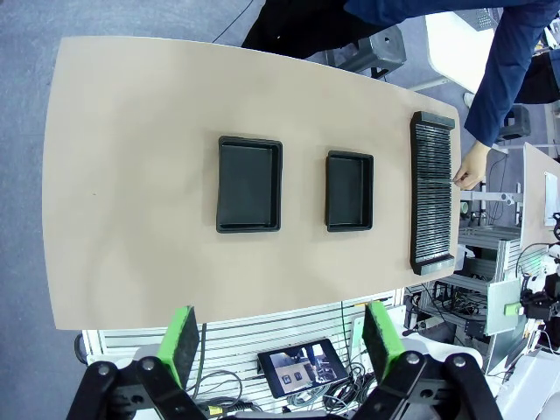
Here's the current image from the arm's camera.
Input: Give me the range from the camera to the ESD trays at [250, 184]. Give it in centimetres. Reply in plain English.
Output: The distance between the lens and the ESD trays at [250, 184] is 66.1 cm.
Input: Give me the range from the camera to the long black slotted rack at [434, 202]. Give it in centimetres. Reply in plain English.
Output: The distance between the lens and the long black slotted rack at [434, 202] is 89.2 cm.
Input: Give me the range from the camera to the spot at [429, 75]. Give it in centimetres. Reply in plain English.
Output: The distance between the lens and the spot at [429, 75] is 209.0 cm.
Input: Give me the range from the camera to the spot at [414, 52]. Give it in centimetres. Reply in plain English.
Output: The distance between the lens and the spot at [414, 52] is 200.9 cm.
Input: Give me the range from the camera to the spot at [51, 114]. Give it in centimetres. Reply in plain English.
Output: The distance between the lens and the spot at [51, 114] is 47.0 cm.
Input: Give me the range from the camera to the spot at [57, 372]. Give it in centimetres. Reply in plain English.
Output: The distance between the lens and the spot at [57, 372] is 118.1 cm.
